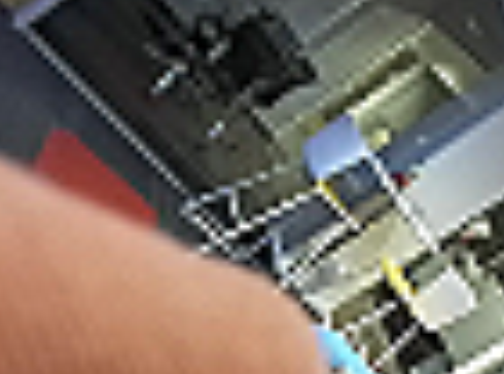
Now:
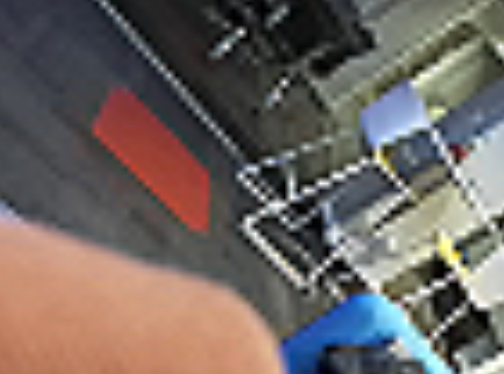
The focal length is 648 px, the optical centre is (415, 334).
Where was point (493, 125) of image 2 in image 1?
[432, 154]
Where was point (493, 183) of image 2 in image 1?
[436, 207]
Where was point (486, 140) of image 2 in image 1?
[426, 168]
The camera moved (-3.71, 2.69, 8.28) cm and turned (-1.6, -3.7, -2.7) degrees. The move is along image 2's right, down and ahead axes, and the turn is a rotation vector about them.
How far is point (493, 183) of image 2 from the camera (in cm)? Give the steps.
Match in image 1: (436, 207)
Lens distortion: small
Corrected for the turn = (436, 207) rotated by (1.6, 3.7, 2.7) degrees = (485, 190)
Disparity in x = 485 − 493 = -8 px, too small to triangulate
Depth by eye ≈ 382.4 cm
